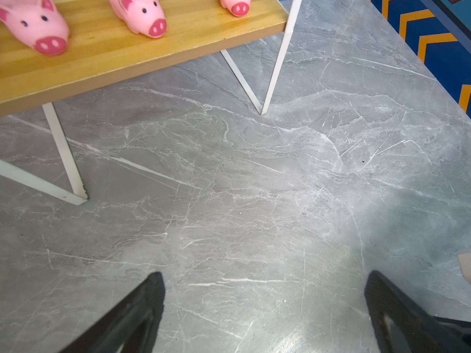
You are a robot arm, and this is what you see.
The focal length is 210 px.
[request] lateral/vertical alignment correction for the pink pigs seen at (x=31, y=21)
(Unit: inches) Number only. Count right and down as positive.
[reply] -6.0, -4.1
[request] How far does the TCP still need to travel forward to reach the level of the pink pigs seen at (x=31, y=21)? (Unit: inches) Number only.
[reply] 4.0
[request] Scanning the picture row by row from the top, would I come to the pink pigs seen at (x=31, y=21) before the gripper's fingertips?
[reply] yes
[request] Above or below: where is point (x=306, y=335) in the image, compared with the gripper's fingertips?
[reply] below
